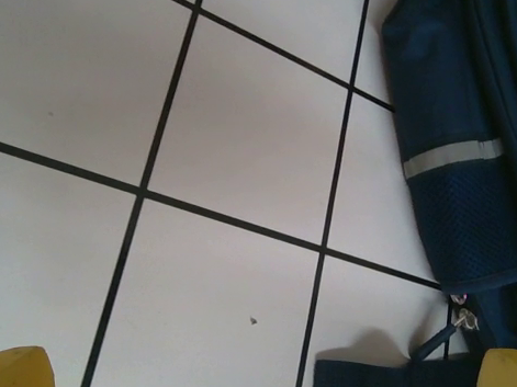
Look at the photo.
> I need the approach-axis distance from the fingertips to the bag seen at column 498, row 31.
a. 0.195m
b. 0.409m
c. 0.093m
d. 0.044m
a
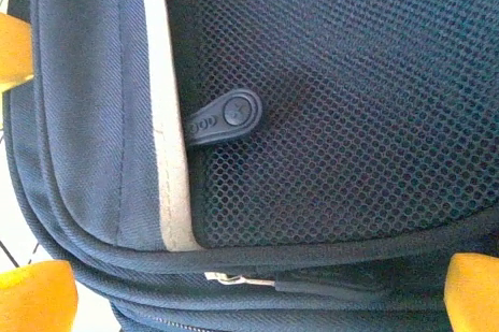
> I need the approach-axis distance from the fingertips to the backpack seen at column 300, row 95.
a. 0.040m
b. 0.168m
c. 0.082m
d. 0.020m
a
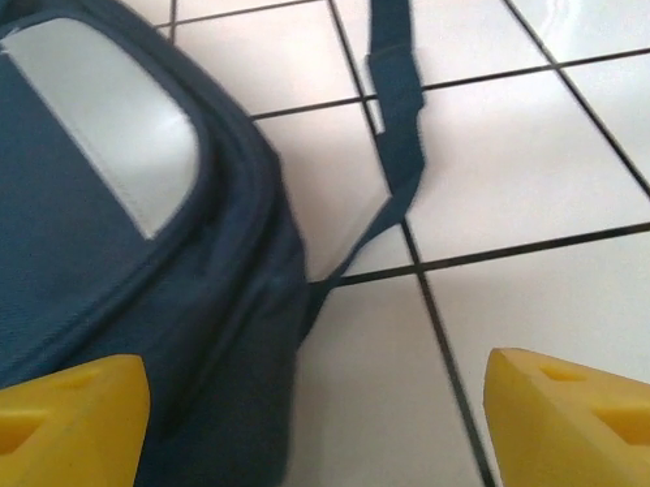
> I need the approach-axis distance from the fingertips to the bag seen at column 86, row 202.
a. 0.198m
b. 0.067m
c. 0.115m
b
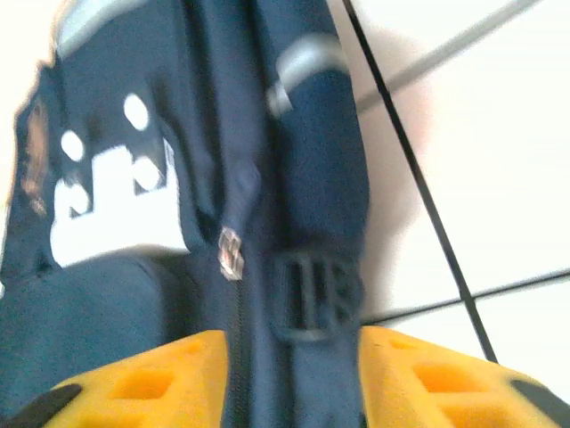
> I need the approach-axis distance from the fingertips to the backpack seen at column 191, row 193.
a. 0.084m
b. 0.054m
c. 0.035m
a
